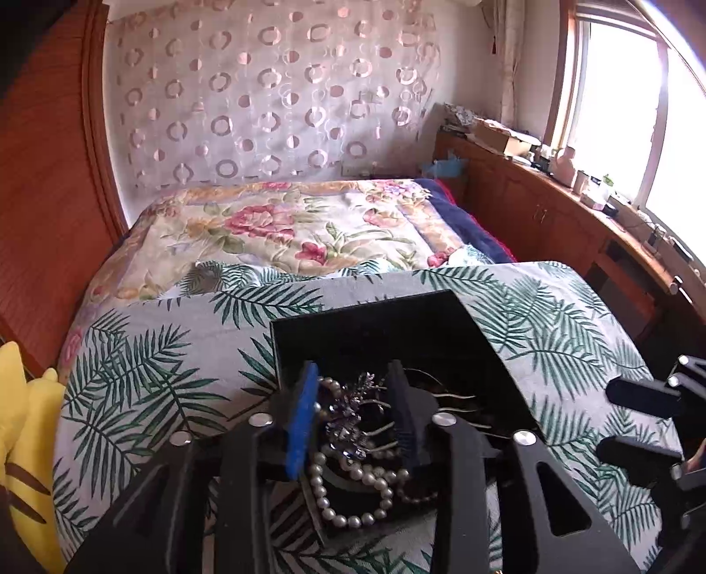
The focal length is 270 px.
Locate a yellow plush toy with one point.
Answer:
(22, 442)

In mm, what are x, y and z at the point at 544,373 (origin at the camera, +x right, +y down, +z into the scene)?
(181, 68, 202)

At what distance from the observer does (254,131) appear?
1.471m

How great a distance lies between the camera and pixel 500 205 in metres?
1.401

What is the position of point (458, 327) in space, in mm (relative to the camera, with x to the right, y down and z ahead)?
(74, 19, 180)

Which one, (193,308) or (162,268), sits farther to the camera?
(162,268)

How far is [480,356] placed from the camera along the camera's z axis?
0.524ft

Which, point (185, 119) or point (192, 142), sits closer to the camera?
point (185, 119)

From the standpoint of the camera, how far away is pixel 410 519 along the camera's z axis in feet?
0.399

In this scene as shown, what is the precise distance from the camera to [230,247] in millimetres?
777

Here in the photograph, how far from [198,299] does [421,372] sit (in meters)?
0.217

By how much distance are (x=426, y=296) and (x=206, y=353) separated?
0.178 meters

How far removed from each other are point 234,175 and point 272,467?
6.570 ft

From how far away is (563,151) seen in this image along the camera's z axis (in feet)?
3.357

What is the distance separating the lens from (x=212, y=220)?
90.6cm

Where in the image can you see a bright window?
[626,102]

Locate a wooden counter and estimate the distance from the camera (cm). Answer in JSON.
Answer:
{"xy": [573, 212], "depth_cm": 92.3}

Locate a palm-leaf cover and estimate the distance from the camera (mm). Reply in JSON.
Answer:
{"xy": [146, 375], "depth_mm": 173}

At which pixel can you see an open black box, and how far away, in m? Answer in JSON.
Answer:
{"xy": [397, 336], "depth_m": 0.188}

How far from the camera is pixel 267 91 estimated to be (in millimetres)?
1297

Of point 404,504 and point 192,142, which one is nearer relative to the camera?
point 404,504

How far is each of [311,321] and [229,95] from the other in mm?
1869

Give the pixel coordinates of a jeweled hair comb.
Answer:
(353, 411)
